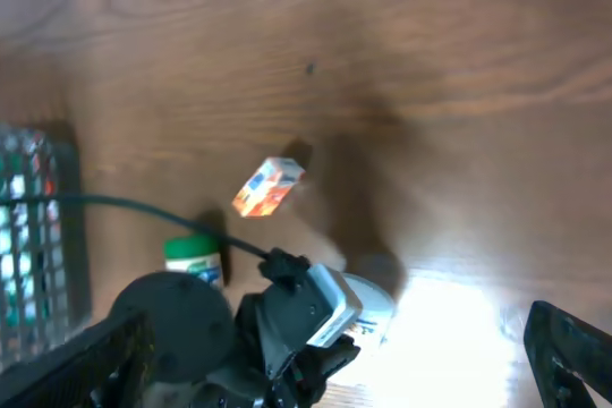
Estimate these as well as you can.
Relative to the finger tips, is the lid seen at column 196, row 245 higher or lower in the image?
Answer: higher
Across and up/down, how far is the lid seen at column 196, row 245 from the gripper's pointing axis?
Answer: left by 173 mm, down by 169 mm
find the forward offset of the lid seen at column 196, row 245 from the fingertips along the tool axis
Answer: 323 mm
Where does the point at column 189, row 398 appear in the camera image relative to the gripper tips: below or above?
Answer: below
